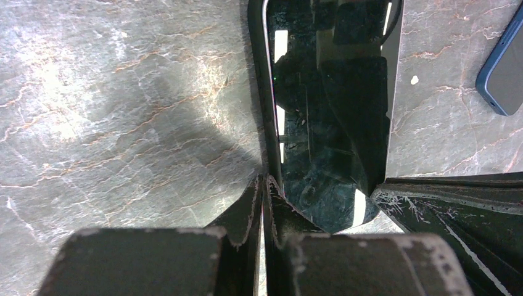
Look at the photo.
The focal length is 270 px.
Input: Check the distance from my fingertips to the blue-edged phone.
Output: 21.0 cm
